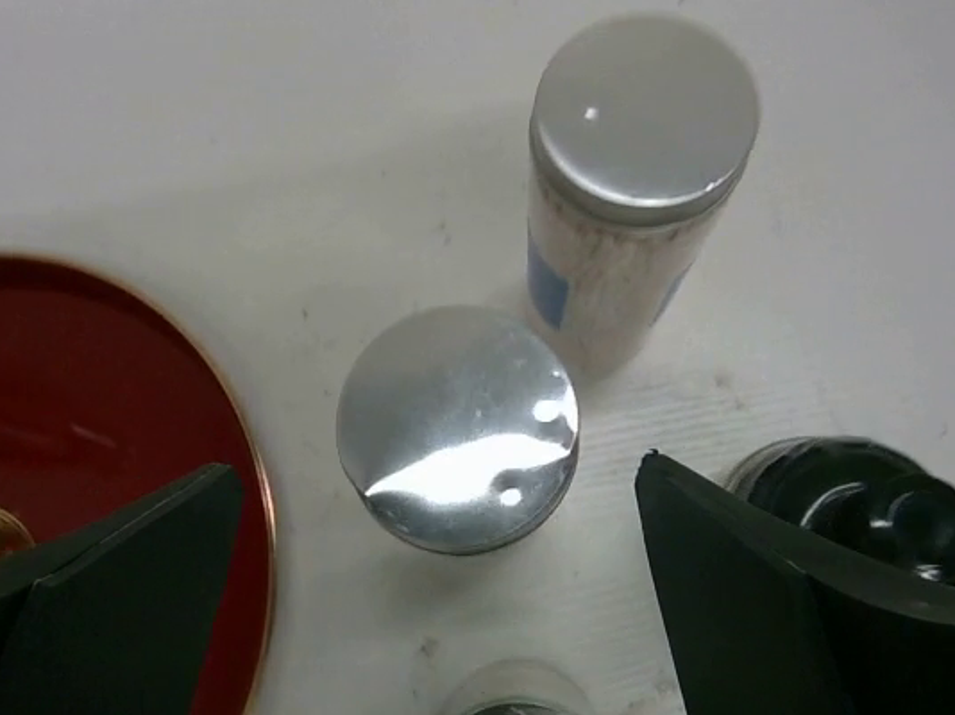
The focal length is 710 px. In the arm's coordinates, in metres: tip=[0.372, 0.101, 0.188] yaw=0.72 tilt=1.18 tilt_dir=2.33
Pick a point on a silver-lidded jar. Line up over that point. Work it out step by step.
Silver-lidded jar: at (458, 410)
Going straight down, the gripper lands at: (445, 489)
Offset right in the picture ≈ 0.004 m
Offset up in the picture ≈ 0.019 m
Picture right, in the arm's axes = (cos(yaw), sin(yaw)) = (cos(0.72), sin(0.72)) = (0.752, 0.659)
Picture up, in the arm's axes = (-sin(yaw), cos(yaw)) = (-0.659, 0.752)
Move = offset right * picture right + offset up * picture up = 0.004 * (0.752, 0.659) + 0.019 * (-0.659, 0.752) = (-0.010, 0.017) m
Target = tip + move = (0.372, 0.101) + (-0.010, 0.017) = (0.362, 0.118) m
Length of the move = sqrt((-0.010)^2 + 0.017^2) = 0.01972 m
Lined up before the move (within 0.02 m)? 0.01972 < 0.02, so yes
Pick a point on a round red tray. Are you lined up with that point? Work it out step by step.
Round red tray: at (88, 404)
Going straight down, the gripper lands at: (445, 489)
Offset right in the picture ≈ -0.187 m
Offset up in the picture ≈ 0.069 m
Picture right, in the arm's axes = (cos(yaw), sin(yaw)) = (cos(0.72), sin(0.72)) = (0.752, 0.659)
Picture up, in the arm's axes = (-sin(yaw), cos(yaw)) = (-0.659, 0.752)
Move = offset right * picture right + offset up * picture up = -0.187 * (0.752, 0.659) + 0.069 * (-0.659, 0.752) = (-0.186, -0.071) m
Target = tip + move = (0.372, 0.101) + (-0.186, -0.071) = (0.186, 0.030) m
Length of the move = sqrt((-0.186)^2 + (-0.071)^2) = 0.199 m
Lined up (within 0.02 m)? 0.199 >= 0.02, so no
